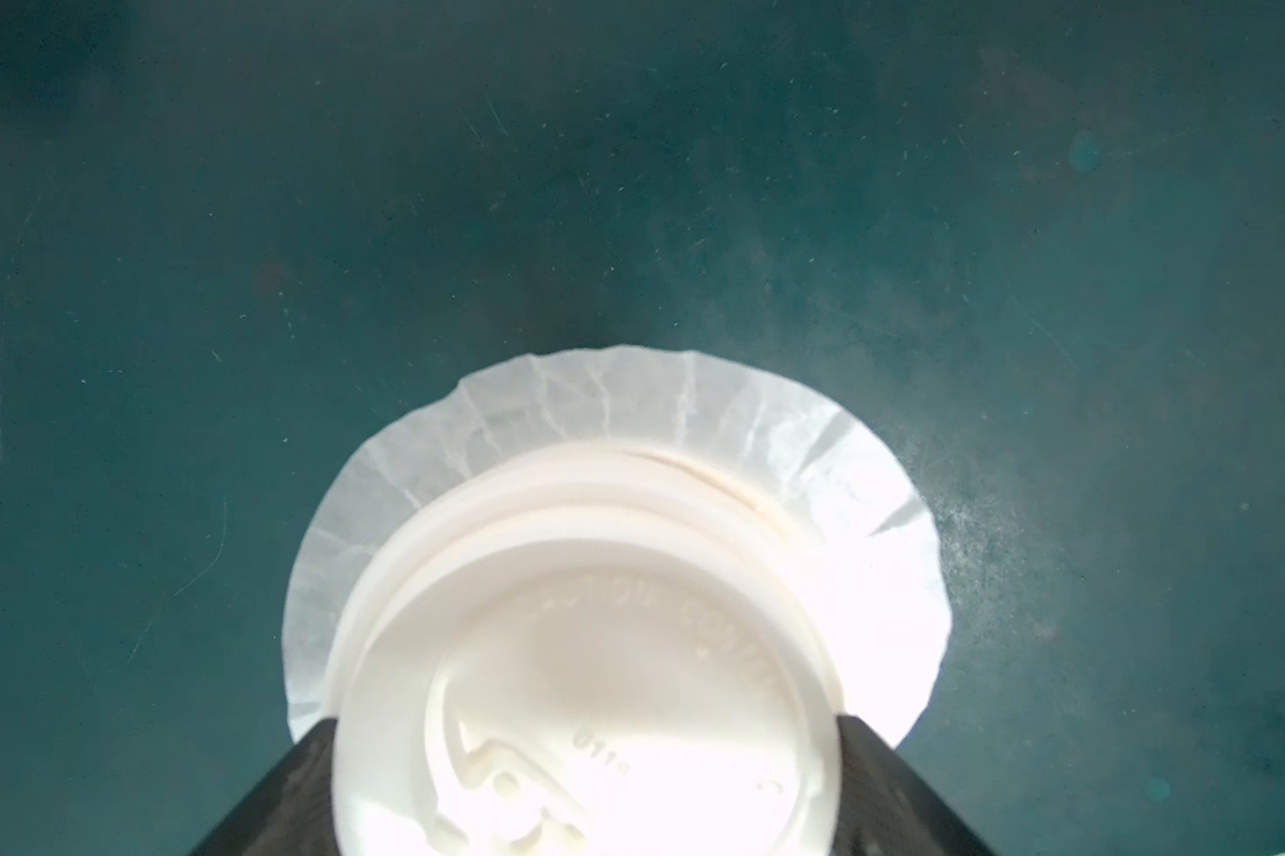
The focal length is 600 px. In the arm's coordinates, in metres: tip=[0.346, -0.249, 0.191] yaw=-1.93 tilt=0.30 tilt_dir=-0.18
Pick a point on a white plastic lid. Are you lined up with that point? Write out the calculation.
White plastic lid: pixel (585, 695)
Spot straight below the gripper: (588, 741)
Offset right in the image ≈ -0.001 m
Offset up in the image ≈ 0.007 m
Image right, in the arm's axes = (cos(yaw), sin(yaw)) = (cos(-1.93), sin(-1.93)) = (-0.352, -0.936)
Image up, in the arm's axes = (-sin(yaw), cos(yaw)) = (0.936, -0.352)
Move = offset right · image right + offset up · image up = -0.001 · (-0.352, -0.936) + 0.007 · (0.936, -0.352) = (0.007, -0.002) m
Goal = tip + move = (0.346, -0.249) + (0.007, -0.002) = (0.353, -0.251) m
Length of the move = √(0.007² + (-0.002)²) = 0.007 m
Lined up (within 0.02 m)? 0.007 < 0.02, so yes
